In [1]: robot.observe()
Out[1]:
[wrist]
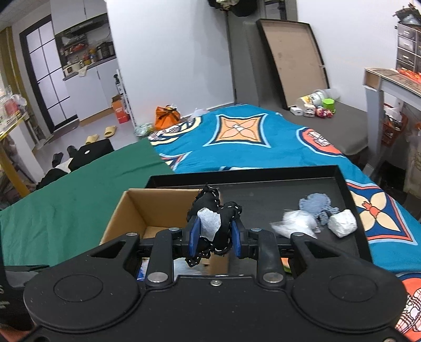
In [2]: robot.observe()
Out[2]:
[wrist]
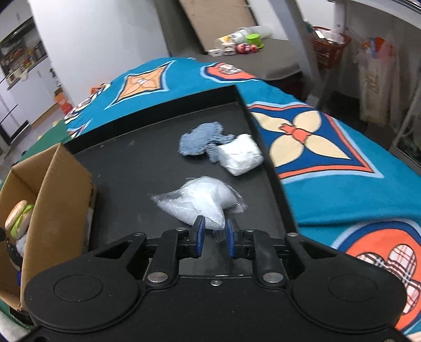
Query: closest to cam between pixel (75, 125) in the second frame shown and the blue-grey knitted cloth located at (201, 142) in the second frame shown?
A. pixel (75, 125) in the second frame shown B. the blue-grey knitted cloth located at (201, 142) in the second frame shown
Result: B. the blue-grey knitted cloth located at (201, 142) in the second frame shown
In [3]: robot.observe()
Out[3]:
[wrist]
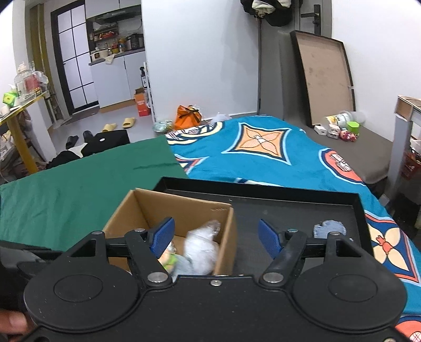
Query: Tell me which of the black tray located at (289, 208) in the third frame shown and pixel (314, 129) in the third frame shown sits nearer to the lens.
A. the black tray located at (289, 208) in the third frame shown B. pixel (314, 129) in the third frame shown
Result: A. the black tray located at (289, 208) in the third frame shown
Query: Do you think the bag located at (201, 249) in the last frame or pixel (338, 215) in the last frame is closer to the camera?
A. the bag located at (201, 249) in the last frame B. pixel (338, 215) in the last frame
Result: A. the bag located at (201, 249) in the last frame
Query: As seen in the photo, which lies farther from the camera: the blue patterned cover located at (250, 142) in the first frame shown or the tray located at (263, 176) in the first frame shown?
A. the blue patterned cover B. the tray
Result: A. the blue patterned cover
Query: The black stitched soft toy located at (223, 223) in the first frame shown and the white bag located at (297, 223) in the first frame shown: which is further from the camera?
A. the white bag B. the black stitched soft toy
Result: A. the white bag
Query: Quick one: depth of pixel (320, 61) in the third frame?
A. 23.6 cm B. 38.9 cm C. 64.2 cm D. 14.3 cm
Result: C. 64.2 cm
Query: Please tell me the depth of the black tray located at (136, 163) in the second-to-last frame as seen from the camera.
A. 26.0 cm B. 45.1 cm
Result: A. 26.0 cm
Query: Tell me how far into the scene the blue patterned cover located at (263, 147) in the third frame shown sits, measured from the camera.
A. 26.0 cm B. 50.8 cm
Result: B. 50.8 cm
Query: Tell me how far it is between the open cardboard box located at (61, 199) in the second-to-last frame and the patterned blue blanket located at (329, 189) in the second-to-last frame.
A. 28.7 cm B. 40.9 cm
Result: A. 28.7 cm
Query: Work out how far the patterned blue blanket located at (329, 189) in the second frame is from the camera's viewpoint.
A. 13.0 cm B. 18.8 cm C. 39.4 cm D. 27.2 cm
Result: B. 18.8 cm
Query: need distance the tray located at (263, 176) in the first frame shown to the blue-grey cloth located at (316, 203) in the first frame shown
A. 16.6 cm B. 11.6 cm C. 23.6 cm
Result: B. 11.6 cm
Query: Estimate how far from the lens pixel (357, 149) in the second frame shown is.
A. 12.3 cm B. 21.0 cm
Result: B. 21.0 cm
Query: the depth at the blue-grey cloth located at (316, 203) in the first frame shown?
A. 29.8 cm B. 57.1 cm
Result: A. 29.8 cm
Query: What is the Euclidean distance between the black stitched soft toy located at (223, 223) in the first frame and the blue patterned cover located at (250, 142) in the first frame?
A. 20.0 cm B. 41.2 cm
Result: B. 41.2 cm
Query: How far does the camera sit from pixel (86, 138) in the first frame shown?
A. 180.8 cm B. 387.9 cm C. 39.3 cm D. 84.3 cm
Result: A. 180.8 cm
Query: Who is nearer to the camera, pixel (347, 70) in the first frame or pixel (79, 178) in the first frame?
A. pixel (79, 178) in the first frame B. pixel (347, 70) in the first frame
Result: A. pixel (79, 178) in the first frame
